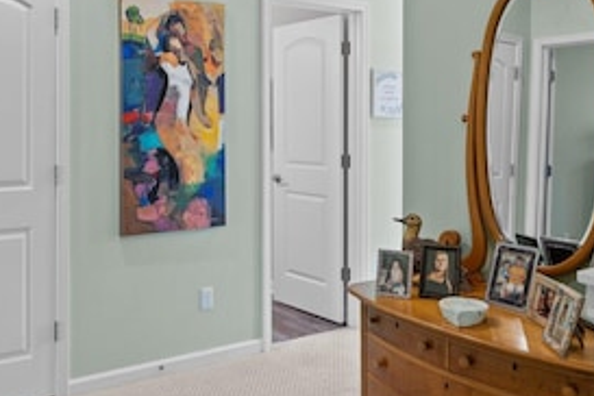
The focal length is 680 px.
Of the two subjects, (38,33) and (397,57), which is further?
(397,57)

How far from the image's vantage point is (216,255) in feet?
12.4

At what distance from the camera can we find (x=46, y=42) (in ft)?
10.0

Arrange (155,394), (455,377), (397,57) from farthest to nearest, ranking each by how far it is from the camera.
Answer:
(397,57), (155,394), (455,377)

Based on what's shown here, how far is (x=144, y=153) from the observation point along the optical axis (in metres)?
3.42

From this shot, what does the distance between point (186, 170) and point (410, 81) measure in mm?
1297

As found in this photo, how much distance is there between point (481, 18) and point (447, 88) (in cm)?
31

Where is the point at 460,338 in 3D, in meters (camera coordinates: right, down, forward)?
(0.48, 0.41, 2.17)

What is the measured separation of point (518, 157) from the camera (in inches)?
98.6

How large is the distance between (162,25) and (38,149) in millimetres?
904

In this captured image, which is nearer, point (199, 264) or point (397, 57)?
point (199, 264)

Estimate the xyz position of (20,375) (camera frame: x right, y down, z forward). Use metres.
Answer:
(-1.29, 0.82, 3.16)

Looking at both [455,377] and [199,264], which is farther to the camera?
[199,264]

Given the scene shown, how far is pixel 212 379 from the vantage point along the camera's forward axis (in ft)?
11.8

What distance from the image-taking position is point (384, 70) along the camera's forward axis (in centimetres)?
453

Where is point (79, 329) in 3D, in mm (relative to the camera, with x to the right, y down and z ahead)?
(-1072, 635, 3319)

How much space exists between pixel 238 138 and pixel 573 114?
1.92 m

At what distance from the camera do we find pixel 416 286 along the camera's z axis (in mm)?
2565

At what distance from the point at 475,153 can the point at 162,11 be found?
1.75m

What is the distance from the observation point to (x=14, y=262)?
10.1 feet

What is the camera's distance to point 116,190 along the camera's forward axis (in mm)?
3378

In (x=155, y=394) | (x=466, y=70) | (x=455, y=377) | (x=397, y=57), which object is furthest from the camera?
(x=397, y=57)

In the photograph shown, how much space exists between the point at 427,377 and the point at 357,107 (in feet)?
7.95
